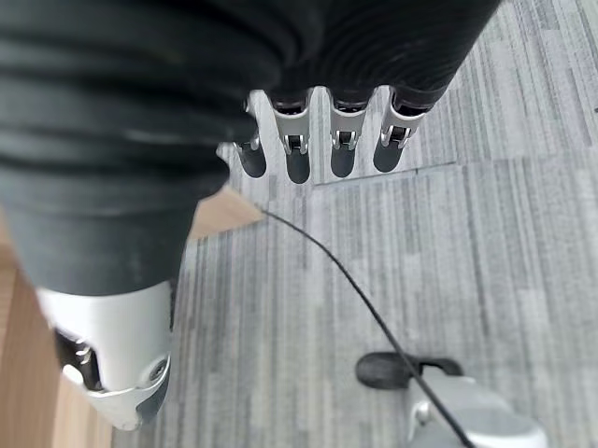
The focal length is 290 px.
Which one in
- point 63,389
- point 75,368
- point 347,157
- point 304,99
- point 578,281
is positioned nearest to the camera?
point 75,368

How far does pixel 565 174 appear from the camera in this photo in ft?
1.78

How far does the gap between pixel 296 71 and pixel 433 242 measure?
0.60m

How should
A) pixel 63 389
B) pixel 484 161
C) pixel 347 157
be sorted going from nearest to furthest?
pixel 347 157 → pixel 484 161 → pixel 63 389

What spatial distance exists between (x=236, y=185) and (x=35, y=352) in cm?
65.2

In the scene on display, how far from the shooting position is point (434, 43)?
6.6 centimetres

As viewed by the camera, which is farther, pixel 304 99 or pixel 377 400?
pixel 377 400

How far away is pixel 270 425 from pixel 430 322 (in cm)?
38.4

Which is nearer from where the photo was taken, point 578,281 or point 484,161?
point 578,281

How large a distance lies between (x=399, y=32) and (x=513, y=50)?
31.73 inches

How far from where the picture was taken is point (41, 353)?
726mm

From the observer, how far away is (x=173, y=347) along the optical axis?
0.71 metres

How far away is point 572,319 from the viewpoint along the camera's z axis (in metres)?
0.50

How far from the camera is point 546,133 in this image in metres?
0.57

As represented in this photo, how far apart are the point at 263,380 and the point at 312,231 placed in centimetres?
34.4

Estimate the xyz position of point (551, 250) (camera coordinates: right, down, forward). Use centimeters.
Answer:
(48.4, 2.3, 52.6)

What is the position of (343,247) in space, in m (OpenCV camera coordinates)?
(0.131, 0.021, 0.642)

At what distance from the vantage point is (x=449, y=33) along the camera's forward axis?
63 millimetres

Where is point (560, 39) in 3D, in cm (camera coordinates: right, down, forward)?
(57.4, -41.2, 58.9)

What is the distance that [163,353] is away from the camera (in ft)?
0.26

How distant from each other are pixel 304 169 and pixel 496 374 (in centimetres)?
56.1

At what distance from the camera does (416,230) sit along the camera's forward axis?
23.77 inches

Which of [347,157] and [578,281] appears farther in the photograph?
[578,281]
